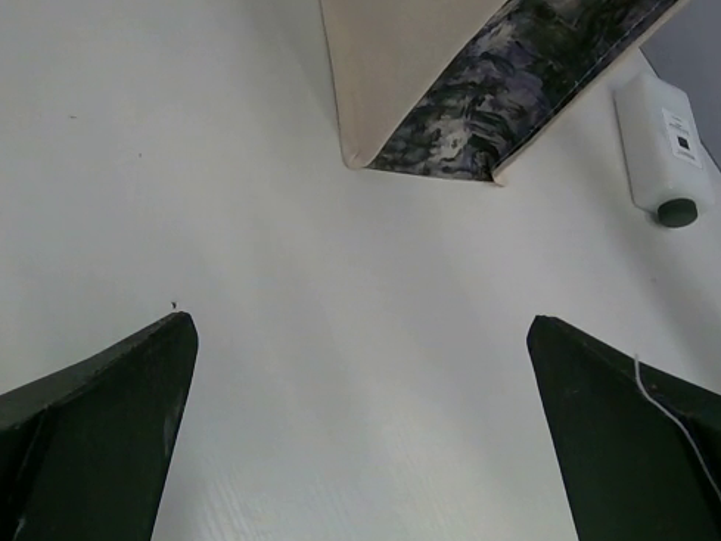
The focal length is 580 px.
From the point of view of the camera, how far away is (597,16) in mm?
367

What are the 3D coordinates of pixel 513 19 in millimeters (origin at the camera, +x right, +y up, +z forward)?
(106, 173, 388)

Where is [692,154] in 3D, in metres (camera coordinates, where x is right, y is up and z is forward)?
(0.346, 0.121, 0.584)

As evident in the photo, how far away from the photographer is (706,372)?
519 mm

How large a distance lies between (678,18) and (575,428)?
33.46 inches

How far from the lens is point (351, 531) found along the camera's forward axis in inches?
12.90

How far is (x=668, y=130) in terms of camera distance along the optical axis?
583 mm

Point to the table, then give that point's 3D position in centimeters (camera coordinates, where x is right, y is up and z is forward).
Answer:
(121, 121), at (-15.6, 9.8, 37.6)

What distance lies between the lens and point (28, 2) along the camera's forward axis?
1.264 ft

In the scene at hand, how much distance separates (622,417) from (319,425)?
0.267 m

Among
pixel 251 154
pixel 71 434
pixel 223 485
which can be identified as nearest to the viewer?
pixel 71 434

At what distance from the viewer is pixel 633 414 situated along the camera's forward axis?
0.094 m

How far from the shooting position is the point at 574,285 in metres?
0.492

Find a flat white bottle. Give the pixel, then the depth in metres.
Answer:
(659,143), 0.569 metres

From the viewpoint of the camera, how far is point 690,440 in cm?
7.7

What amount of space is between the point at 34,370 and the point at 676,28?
0.862 m

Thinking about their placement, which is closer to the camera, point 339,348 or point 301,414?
point 301,414

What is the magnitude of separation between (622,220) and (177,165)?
42.4 cm
